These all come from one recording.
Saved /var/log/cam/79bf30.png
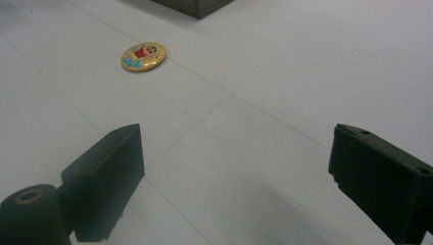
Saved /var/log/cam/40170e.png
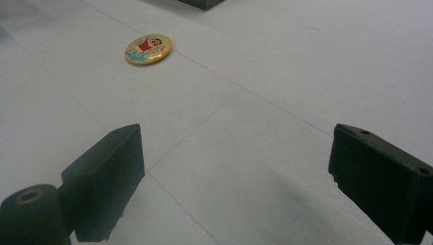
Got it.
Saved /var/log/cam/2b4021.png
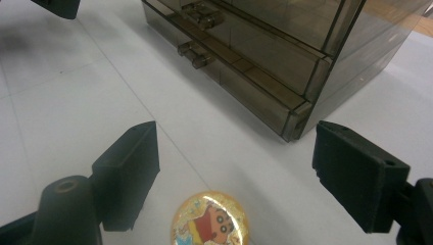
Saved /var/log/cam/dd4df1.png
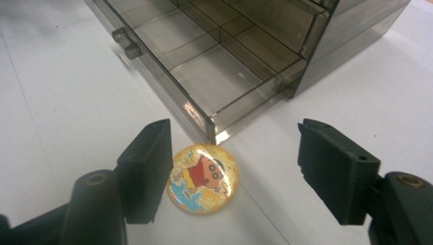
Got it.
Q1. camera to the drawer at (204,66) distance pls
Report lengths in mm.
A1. 190 mm.

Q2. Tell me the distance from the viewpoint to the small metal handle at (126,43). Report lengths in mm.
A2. 185 mm.

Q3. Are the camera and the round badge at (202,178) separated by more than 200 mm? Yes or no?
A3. No.

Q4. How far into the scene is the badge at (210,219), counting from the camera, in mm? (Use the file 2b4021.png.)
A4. 125 mm.

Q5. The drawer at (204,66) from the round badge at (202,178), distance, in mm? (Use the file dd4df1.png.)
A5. 100 mm.

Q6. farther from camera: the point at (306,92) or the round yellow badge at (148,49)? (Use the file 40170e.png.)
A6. The round yellow badge at (148,49).

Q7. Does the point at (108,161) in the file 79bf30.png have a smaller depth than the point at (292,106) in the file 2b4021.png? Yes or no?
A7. Yes.

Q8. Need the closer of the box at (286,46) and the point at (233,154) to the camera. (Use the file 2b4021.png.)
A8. The box at (286,46).

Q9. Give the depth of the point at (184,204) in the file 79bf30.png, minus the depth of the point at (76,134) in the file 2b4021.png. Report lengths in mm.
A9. -44 mm.

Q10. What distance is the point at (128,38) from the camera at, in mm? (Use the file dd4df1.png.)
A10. 182 mm.

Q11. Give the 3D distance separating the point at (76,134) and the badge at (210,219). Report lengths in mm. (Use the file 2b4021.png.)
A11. 126 mm.

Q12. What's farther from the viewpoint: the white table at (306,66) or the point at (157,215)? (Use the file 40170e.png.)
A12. The white table at (306,66).

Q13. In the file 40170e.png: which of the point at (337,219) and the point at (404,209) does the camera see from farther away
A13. The point at (337,219).

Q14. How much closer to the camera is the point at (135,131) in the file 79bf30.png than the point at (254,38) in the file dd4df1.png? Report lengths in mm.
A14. 82 mm.

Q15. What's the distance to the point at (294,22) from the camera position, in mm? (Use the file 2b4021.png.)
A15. 119 mm.

